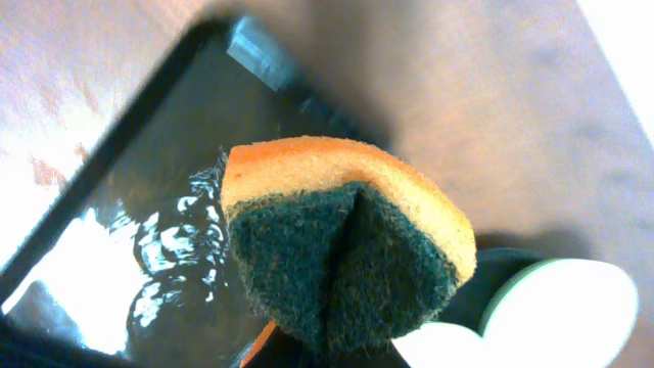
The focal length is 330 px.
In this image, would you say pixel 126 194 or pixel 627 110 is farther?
pixel 627 110

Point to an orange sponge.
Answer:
(342, 255)

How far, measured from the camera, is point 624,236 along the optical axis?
0.457m

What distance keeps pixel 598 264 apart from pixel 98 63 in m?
0.500

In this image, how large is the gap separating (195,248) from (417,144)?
21.4 cm

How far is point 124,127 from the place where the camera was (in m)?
0.213

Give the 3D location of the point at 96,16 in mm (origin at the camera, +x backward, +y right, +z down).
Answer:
(-211, -150, -108)

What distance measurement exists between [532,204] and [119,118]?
0.412 meters

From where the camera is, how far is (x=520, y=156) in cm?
36.3

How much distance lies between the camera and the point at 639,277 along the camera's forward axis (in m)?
0.486

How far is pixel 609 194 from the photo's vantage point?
430 mm

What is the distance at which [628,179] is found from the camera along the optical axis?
0.439 meters

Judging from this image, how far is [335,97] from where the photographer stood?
0.906 feet

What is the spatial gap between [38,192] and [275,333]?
238 mm

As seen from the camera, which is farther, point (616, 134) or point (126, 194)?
point (616, 134)

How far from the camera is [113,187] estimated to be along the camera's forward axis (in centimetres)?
22.8

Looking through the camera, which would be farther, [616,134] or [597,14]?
[616,134]

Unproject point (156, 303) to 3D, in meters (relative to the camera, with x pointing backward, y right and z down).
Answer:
(-0.251, -0.132, 0.090)
